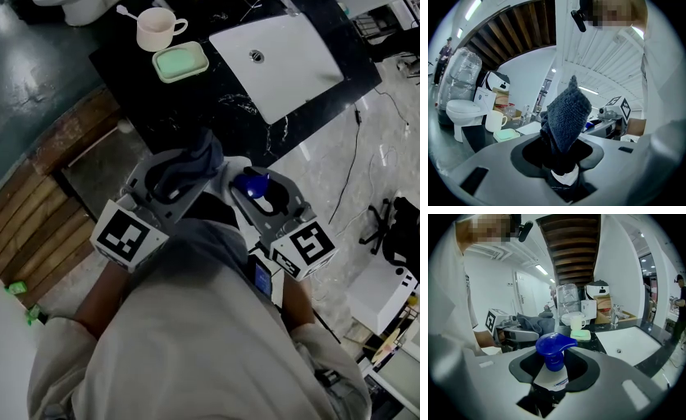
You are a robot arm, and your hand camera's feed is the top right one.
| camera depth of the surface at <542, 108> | 2180 mm |
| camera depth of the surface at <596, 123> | 192 mm |
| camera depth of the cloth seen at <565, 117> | 59 mm |
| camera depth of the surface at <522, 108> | 1266 mm |
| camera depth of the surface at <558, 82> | 2221 mm |
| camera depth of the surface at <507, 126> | 323 mm |
